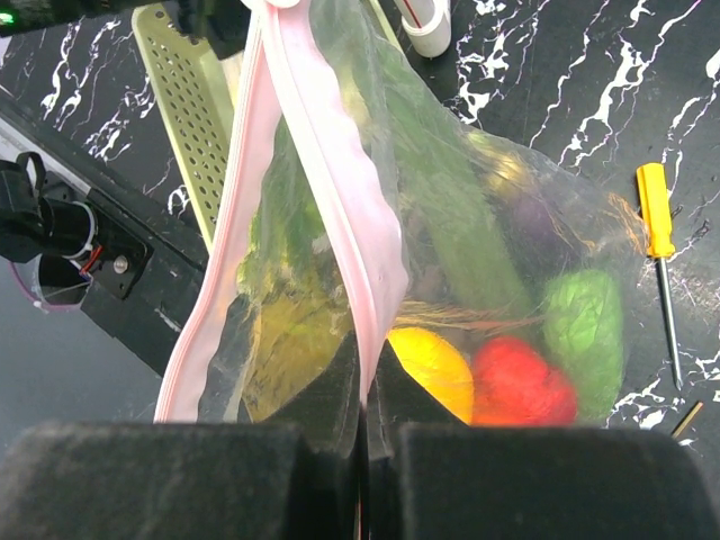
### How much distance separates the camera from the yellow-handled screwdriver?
About 34.2 centimetres.

